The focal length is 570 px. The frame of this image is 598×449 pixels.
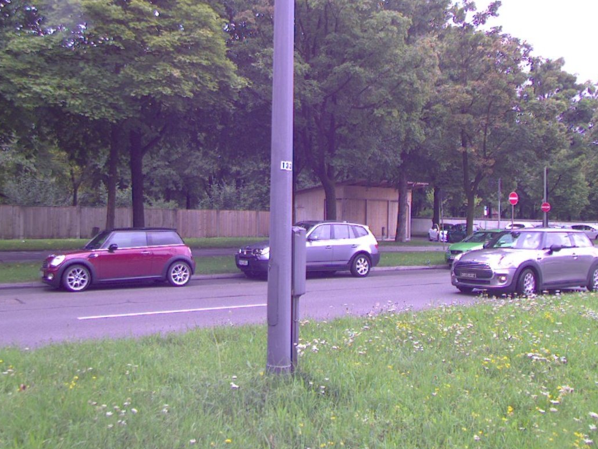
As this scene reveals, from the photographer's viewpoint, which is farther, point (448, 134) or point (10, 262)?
point (448, 134)

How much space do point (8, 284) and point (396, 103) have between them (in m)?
12.6

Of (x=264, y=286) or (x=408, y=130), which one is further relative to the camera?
(x=408, y=130)

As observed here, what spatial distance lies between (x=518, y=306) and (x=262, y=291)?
529 cm

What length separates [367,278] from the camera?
15234mm

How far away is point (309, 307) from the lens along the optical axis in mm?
9639

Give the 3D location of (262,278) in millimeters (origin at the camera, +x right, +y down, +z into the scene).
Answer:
(-267, 366, 4104)

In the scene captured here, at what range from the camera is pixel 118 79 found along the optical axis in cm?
1443

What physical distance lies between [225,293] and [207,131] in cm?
1725

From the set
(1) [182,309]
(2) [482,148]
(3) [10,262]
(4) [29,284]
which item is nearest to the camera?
(1) [182,309]

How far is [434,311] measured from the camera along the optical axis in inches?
288

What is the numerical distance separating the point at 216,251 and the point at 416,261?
290 inches

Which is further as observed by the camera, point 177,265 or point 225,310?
point 177,265

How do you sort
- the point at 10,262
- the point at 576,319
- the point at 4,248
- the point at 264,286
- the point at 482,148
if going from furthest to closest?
the point at 482,148 > the point at 4,248 > the point at 10,262 > the point at 576,319 > the point at 264,286

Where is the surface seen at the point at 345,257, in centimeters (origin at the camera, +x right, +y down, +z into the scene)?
(137, 95, 1719)

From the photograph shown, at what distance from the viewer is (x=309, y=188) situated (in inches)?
1549

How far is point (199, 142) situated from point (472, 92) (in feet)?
41.9

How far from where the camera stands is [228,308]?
31.3ft

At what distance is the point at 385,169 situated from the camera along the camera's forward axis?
31606mm

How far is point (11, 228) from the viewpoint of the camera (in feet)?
102

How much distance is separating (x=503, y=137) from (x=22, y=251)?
2095cm

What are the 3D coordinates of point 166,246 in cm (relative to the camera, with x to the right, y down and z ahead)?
(-328, 52, 1395)

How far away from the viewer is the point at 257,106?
2519 centimetres
